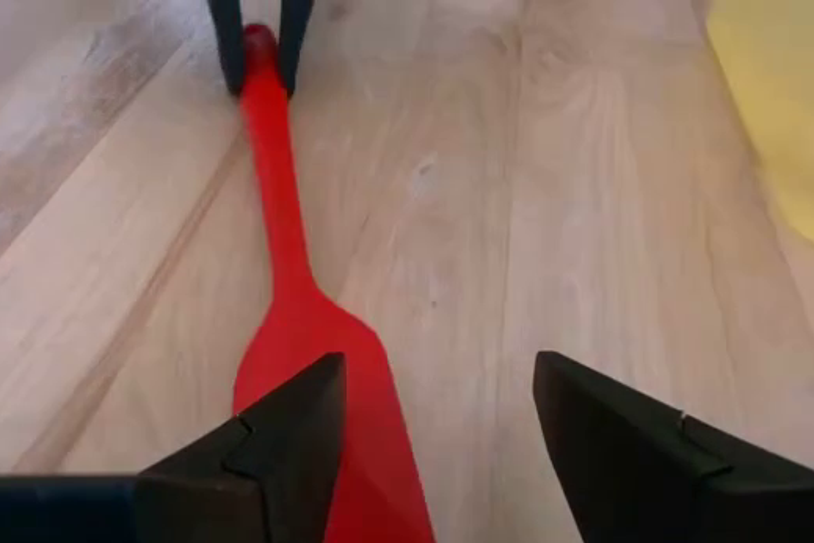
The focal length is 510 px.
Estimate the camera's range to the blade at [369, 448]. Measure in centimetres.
11.5
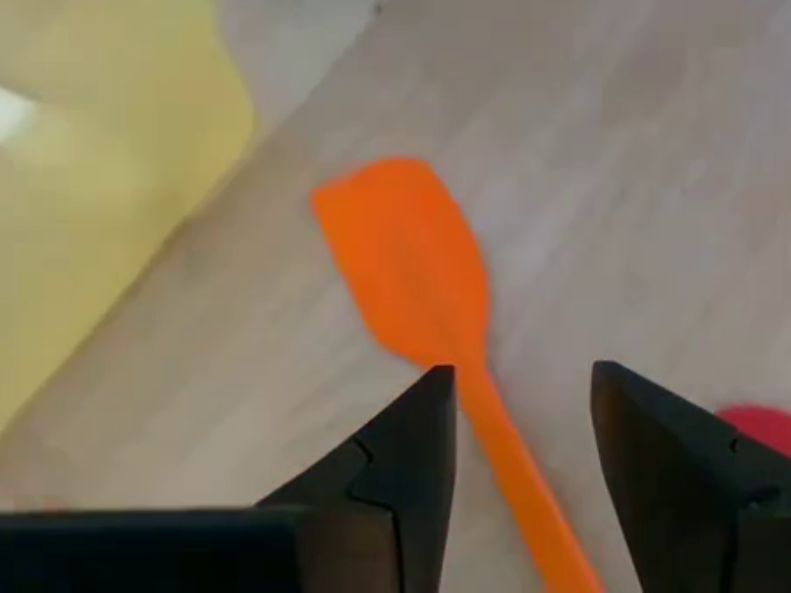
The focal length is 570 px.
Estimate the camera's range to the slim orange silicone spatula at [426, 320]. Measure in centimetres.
15.6
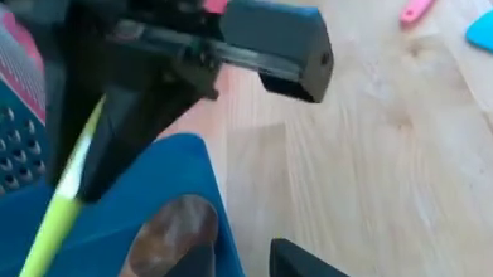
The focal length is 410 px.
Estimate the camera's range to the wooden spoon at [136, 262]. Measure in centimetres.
27.5
